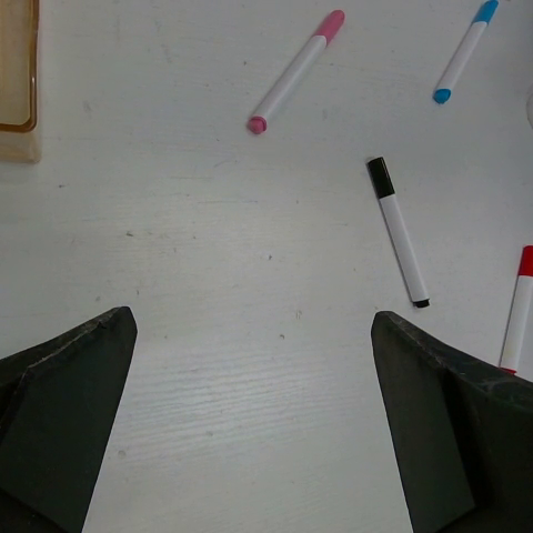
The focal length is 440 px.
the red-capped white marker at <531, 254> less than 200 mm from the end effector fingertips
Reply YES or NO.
NO
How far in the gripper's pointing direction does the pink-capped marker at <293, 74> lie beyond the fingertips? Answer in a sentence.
To be level with the pink-capped marker at <293, 74>, the gripper must still advance 230 mm.
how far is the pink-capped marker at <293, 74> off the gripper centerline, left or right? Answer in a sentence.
With respect to the gripper tips, the lateral displacement of the pink-capped marker at <293, 74> is 23 mm right.
